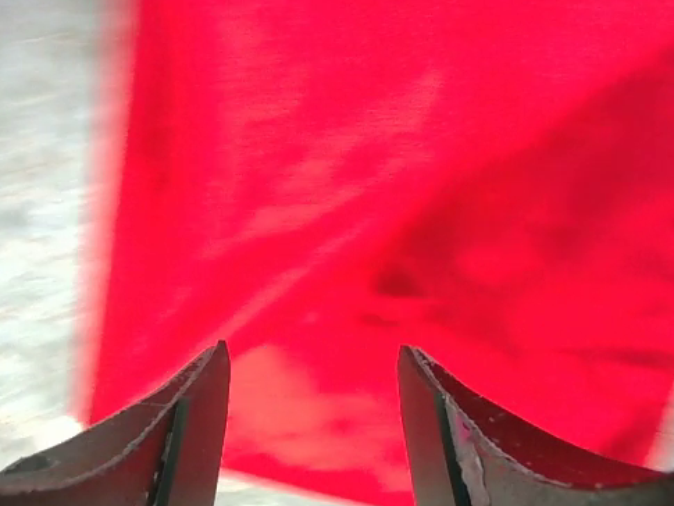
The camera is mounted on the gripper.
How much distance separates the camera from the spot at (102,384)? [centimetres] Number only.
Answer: 23.2
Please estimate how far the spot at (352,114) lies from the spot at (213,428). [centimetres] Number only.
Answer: 12.7
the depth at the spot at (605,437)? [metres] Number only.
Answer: 0.218
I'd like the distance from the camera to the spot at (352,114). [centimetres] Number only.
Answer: 20.4
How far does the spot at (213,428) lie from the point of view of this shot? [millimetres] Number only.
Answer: 123
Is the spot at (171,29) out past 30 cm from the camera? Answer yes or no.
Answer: No
